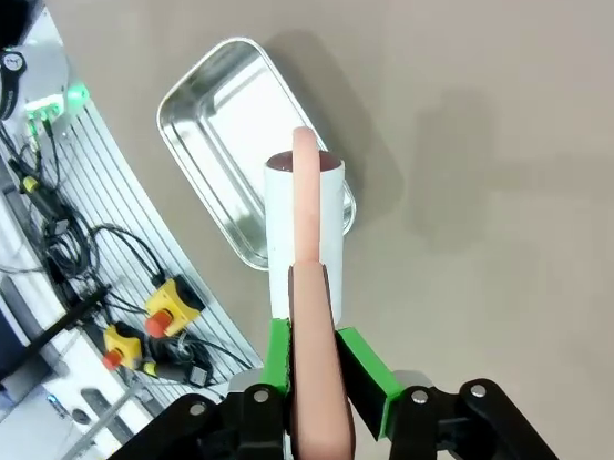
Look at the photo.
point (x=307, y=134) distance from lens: 18.1 centimeters
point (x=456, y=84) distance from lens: 30.0 centimeters
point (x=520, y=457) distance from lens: 7.5 centimeters
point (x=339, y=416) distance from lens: 10.6 centimeters
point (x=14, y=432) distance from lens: 102.7 centimeters
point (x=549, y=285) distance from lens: 32.8 centimeters
